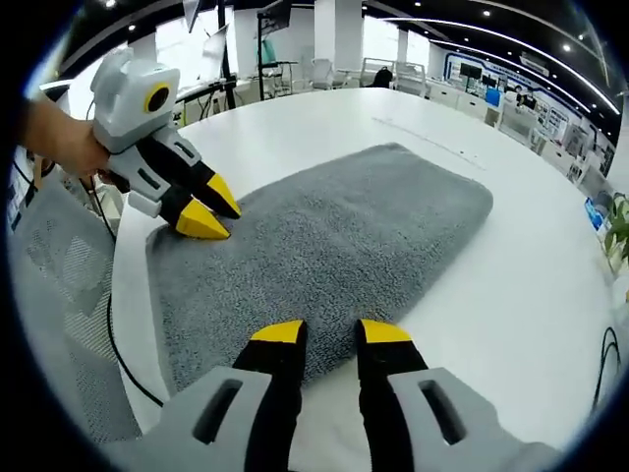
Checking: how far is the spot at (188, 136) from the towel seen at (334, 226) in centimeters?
54.0 cm.
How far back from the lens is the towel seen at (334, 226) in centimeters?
17.3 cm.
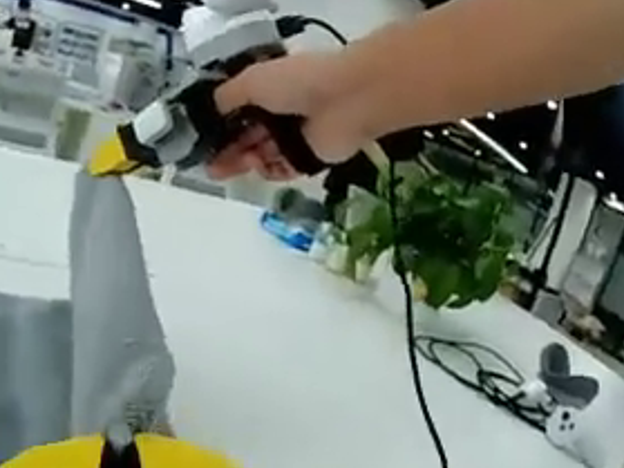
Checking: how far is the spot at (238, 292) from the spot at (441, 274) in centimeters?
36.8 cm.
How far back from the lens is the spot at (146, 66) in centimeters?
333.6 cm.
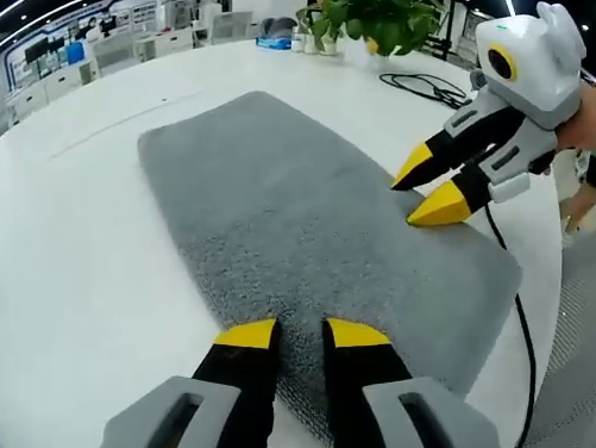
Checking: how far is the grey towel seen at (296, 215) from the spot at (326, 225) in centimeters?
2.1 cm.
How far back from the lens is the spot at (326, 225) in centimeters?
16.4 cm.
